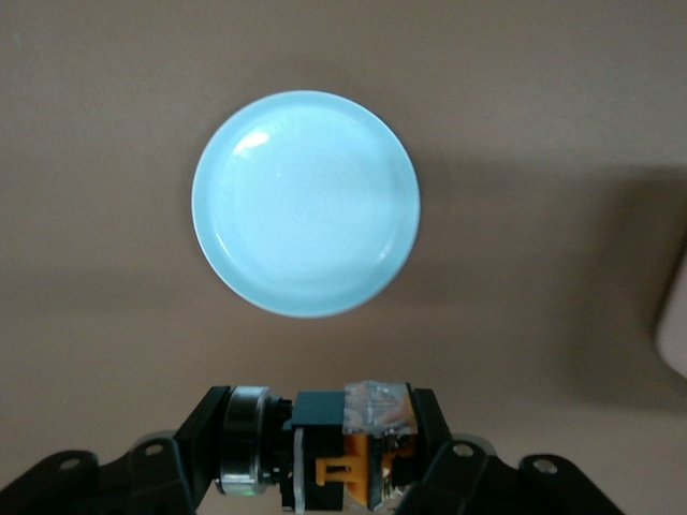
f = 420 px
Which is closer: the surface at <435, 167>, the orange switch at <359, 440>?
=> Looks like the orange switch at <359, 440>.
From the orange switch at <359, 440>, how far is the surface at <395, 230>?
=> Close to 9.9 inches.
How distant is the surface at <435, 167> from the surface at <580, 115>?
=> Roughly 5.3 inches.
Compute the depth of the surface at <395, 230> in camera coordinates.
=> The depth is 14.2 inches.
